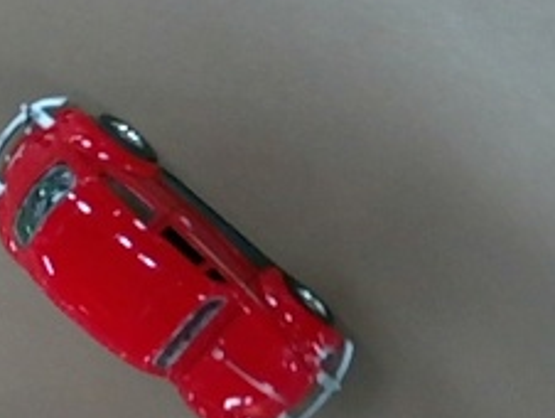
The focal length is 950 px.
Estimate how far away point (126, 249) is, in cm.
24.2
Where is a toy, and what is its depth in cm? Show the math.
Location: (146, 269)
Endpoints: (3, 131), (311, 414)
Span in the image = sqrt((311 - 3)**2 + (414 - 131)**2) = 418 px
Real span ~ 11.6 cm
Distance from the camera = focal length * real span / span in the image = 950 * 11.6 / 418 = 26.4 cm
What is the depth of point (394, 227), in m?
0.263
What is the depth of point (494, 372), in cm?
27.1
